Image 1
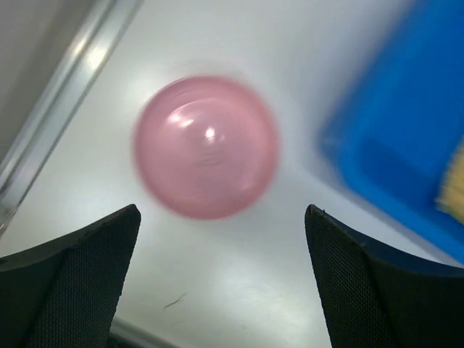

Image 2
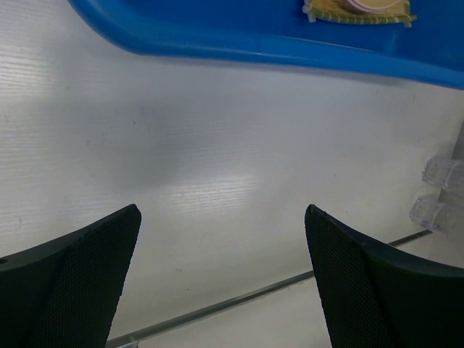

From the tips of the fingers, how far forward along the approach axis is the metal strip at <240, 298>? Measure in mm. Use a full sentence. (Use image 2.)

For the fingertips to be even with the metal strip at <240, 298>, the arm must advance 63mm.

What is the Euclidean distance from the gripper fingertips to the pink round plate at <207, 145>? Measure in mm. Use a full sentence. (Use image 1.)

The pink round plate at <207, 145> sits 274mm from the gripper's fingertips.

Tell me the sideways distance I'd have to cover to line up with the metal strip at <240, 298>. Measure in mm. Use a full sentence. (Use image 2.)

Measured sideways from the fingers, the position of the metal strip at <240, 298> is 19mm to the right.

